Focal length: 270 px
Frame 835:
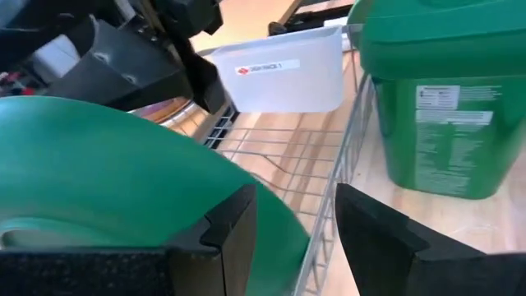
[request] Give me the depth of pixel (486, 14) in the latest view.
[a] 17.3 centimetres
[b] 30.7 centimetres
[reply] [a] 17.3 centimetres
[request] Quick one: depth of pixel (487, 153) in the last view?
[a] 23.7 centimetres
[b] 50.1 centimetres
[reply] [a] 23.7 centimetres
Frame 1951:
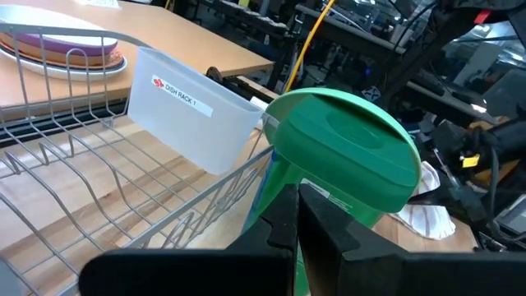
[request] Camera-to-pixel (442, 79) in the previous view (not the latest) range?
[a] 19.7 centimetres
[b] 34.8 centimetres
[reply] [a] 19.7 centimetres
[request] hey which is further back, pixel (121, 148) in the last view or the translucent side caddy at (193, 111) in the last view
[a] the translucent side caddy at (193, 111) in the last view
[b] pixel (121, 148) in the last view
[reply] [b] pixel (121, 148) in the last view
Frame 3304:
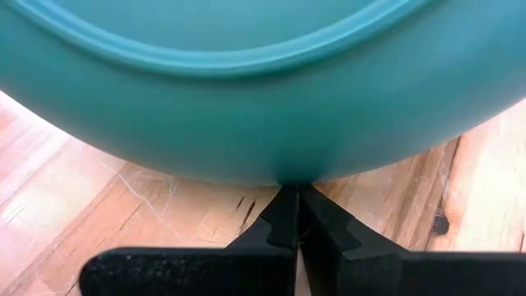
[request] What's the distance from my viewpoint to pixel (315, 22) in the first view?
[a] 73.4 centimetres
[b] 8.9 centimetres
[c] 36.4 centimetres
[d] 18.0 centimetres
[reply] [a] 73.4 centimetres
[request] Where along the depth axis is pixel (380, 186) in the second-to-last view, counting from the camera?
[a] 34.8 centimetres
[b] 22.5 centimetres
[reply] [b] 22.5 centimetres
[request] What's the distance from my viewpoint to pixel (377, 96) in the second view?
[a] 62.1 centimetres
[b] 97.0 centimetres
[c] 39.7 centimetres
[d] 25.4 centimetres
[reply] [a] 62.1 centimetres
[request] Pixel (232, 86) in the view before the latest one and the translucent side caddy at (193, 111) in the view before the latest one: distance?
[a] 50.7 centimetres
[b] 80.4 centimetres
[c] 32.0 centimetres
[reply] [a] 50.7 centimetres
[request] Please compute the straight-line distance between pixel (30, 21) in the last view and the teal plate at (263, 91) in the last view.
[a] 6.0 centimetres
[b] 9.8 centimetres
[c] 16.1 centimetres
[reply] [a] 6.0 centimetres
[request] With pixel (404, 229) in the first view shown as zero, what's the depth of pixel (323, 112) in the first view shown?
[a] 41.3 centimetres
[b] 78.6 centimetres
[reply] [a] 41.3 centimetres
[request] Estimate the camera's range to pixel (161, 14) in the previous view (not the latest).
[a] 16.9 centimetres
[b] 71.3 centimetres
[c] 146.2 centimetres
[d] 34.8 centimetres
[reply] [c] 146.2 centimetres
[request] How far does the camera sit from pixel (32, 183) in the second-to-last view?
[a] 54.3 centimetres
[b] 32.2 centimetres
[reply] [b] 32.2 centimetres
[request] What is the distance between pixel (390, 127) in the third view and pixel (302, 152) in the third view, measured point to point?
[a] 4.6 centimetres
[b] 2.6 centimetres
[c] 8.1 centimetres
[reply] [b] 2.6 centimetres
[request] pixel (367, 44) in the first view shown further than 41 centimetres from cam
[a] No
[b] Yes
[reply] [a] No
